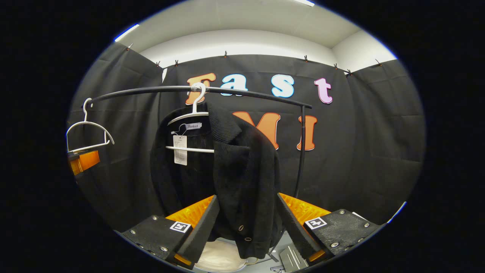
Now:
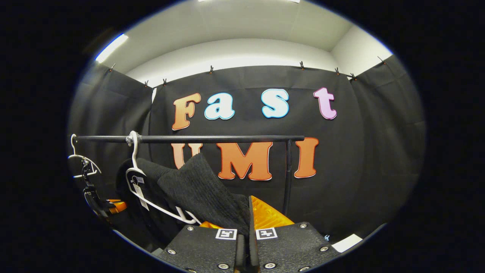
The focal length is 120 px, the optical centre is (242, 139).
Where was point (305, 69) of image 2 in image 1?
[308, 62]
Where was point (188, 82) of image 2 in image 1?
[202, 63]
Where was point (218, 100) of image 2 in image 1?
[232, 79]
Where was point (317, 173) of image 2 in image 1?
[315, 147]
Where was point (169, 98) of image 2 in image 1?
[182, 77]
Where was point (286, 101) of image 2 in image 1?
[292, 85]
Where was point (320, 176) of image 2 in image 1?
[318, 150]
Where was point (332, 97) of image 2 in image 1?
[329, 86]
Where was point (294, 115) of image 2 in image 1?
[298, 97]
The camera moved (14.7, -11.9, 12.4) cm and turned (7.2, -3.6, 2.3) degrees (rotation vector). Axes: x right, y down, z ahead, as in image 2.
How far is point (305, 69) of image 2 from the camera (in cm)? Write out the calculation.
Same point in image 1: (308, 62)
Lens distortion: too large to triangulate
Depth by eye ≈ 78.4 cm
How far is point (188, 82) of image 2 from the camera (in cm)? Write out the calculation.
Same point in image 1: (202, 63)
Lens distortion: too large to triangulate
Depth by eye ≈ 99.9 cm
